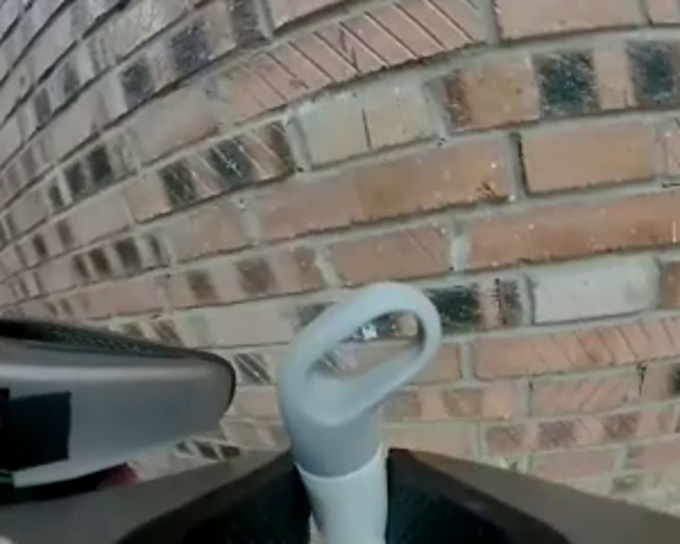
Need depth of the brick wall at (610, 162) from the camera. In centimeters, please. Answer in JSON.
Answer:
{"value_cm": 22.1}
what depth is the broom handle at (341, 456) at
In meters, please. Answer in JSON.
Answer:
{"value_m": 0.078}
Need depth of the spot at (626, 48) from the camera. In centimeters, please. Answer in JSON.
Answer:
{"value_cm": 18.5}
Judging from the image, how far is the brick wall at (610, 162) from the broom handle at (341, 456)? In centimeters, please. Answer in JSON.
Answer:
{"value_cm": 29.1}
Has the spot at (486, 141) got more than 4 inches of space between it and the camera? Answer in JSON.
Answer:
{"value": true}
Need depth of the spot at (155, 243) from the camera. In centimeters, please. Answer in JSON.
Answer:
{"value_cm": 39.8}
